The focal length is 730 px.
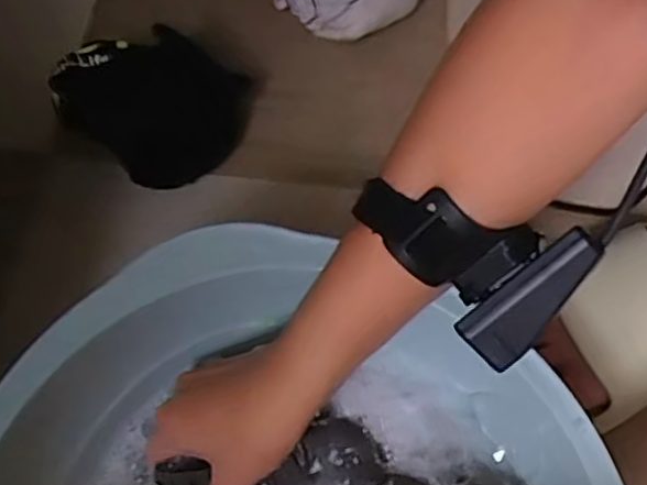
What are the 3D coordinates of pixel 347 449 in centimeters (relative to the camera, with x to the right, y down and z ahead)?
(1.3, 11.7, 41.3)

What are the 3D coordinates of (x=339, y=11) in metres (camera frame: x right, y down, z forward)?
(0.013, -0.181, 0.569)

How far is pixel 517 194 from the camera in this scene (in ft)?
0.956

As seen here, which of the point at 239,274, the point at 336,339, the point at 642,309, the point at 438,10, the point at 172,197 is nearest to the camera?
the point at 336,339

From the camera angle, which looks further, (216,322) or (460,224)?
(216,322)

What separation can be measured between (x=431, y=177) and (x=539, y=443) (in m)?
0.173

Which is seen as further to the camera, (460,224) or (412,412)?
(412,412)

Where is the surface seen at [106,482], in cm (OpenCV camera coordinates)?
(-12.2, 13.5, 41.1)

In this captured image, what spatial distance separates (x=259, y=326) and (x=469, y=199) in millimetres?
179

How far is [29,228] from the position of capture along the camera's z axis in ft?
1.769

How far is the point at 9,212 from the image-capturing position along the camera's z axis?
0.538m

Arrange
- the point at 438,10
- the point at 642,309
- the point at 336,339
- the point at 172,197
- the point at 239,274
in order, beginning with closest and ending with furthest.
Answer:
the point at 336,339, the point at 239,274, the point at 642,309, the point at 172,197, the point at 438,10

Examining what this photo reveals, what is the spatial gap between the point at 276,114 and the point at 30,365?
289 millimetres

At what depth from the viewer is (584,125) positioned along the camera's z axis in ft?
0.903

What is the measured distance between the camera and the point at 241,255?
388 millimetres

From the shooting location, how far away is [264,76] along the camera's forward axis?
577mm

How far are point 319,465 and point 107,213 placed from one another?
24.8 centimetres

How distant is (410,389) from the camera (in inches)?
16.67

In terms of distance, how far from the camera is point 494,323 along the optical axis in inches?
12.41

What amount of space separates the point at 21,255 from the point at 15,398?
0.214m

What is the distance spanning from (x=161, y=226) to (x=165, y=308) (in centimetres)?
16.0

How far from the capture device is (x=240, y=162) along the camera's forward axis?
1.809ft
